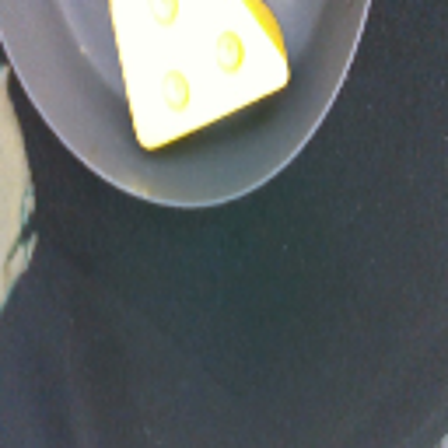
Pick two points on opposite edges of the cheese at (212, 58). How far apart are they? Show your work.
Actual size ≈ 5.3 cm
Opposite edges: (123, 77), (281, 45)
Size in the image = √((281 − 123)² + (77 − 45)²) = 161 px
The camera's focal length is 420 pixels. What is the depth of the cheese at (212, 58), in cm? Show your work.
Distance from the camera = focal length × actual size / size in the image = 420 × 5.3 / 161 = 13.8 cm
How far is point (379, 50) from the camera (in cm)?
15.8
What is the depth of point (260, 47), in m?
0.140
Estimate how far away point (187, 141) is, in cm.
16.0
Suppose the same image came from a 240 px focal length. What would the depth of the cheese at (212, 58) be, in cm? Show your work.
Distance from the camera = focal length × actual size / size in the image = 240 × 5.3 / 161 = 7.9 cm
